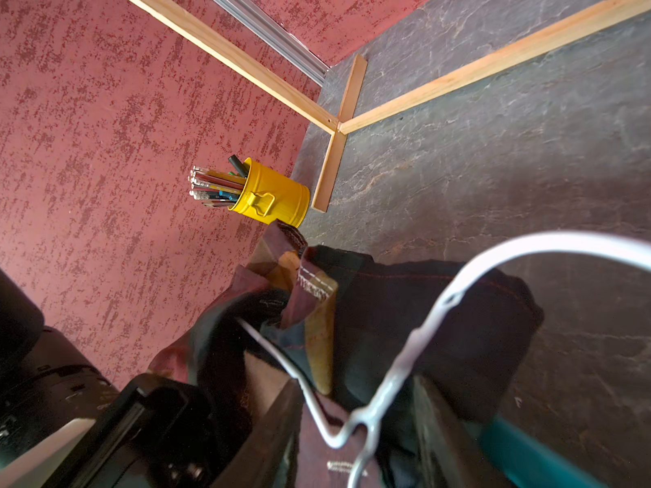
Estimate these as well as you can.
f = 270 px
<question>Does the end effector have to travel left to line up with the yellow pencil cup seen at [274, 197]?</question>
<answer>Yes.</answer>
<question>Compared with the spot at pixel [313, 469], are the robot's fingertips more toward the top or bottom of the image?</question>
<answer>The robot's fingertips are closer to the top edge than the spot at pixel [313, 469].</answer>
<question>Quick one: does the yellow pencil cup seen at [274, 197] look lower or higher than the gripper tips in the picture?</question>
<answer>The yellow pencil cup seen at [274, 197] is higher in the picture.</answer>
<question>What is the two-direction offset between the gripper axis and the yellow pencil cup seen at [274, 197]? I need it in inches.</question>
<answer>Shift 5.4 in to the left and 2.3 in down.</answer>
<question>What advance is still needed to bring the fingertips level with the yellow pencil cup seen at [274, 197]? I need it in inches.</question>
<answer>14.8 in or so.</answer>
